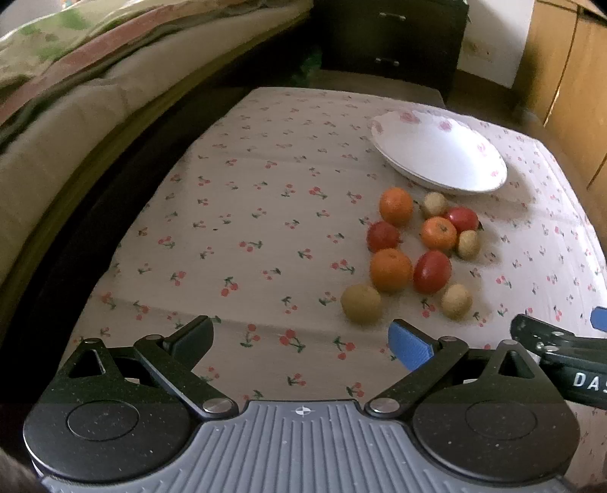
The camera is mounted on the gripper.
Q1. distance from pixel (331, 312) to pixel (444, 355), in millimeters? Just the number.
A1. 134

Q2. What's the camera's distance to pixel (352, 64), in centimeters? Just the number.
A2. 92.8

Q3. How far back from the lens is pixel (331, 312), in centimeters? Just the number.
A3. 21.2

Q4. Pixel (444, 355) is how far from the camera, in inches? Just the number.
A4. 3.2

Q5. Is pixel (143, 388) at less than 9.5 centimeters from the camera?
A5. Yep.

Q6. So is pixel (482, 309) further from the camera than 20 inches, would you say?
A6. Nope.

